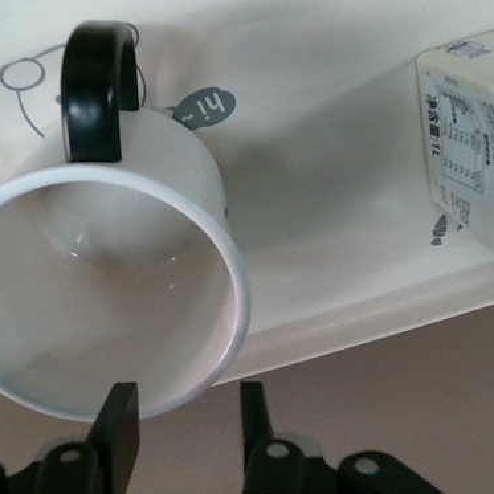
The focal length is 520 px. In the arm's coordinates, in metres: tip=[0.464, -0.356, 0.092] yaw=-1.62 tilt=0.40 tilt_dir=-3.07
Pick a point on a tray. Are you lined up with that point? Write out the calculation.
Tray: at (284, 12)
Spot straight below the gripper: (188, 376)
Gap right in the image: about 0.043 m
Gap up in the image: about 0.109 m
Image right, in the arm's axes = (cos(yaw), sin(yaw)) = (cos(-1.62), sin(-1.62)) = (-0.049, -0.999)
Image up, in the arm's axes = (-sin(yaw), cos(yaw)) = (0.999, -0.049)
Move = gap right * image right + gap up * image up = 0.043 * (-0.049, -0.999) + 0.109 * (0.999, -0.049) = (0.107, -0.048) m
New position = tip + move = (0.464, -0.356) + (0.107, -0.048) = (0.571, -0.404) m
Length of the move = sqrt(0.107^2 + (-0.048)^2) = 0.117 m
Lined up (within 0.02 m)? 0.117 >= 0.02, so no
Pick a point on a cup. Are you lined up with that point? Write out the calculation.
Cup: at (92, 274)
Spot straight below the gripper: (188, 376)
Gap right in the image: about -0.043 m
Gap up in the image: about 0.004 m
Image right, in the arm's axes = (cos(yaw), sin(yaw)) = (cos(-1.62), sin(-1.62)) = (-0.049, -0.999)
Image up, in the arm's axes = (-sin(yaw), cos(yaw)) = (0.999, -0.049)
Move = gap right * image right + gap up * image up = -0.043 * (-0.049, -0.999) + 0.004 * (0.999, -0.049) = (0.006, 0.043) m
New position = tip + move = (0.464, -0.356) + (0.006, 0.043) = (0.470, -0.313) m
Length of the move = sqrt(0.006^2 + 0.043^2) = 0.043 m
Lined up (within 0.02 m)? 0.043 >= 0.02, so no
